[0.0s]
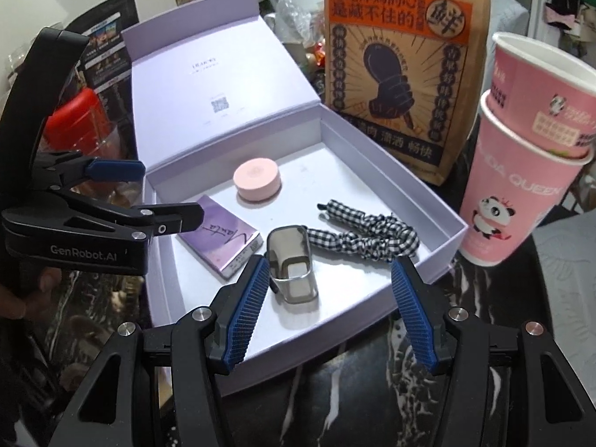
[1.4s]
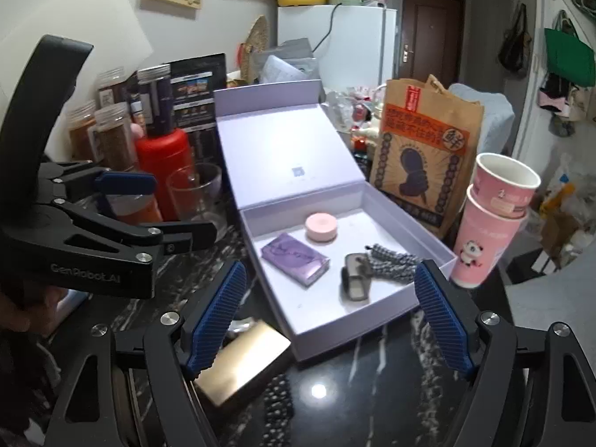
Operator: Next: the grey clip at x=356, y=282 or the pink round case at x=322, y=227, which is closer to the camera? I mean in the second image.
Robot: The grey clip
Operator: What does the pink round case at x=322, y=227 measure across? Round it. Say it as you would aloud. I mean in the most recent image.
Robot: Five centimetres
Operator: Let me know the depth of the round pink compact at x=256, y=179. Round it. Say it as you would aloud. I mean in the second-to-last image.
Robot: Twenty-seven centimetres
